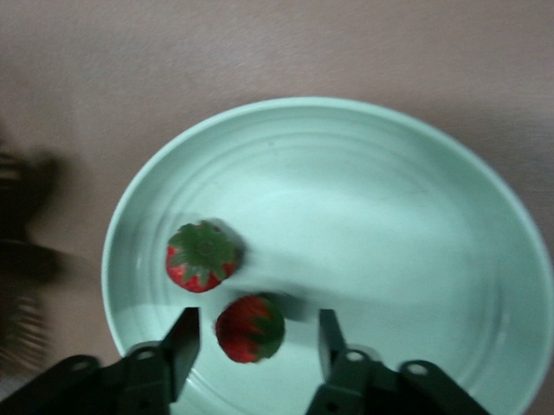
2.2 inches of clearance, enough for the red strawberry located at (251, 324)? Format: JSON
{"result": true}

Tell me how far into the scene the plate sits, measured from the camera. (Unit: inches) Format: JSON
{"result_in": 6.0}

